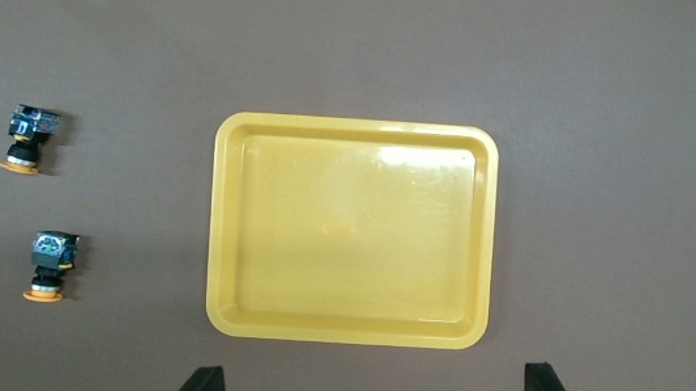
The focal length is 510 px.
The width of the yellow tray is 32.7 centimetres.
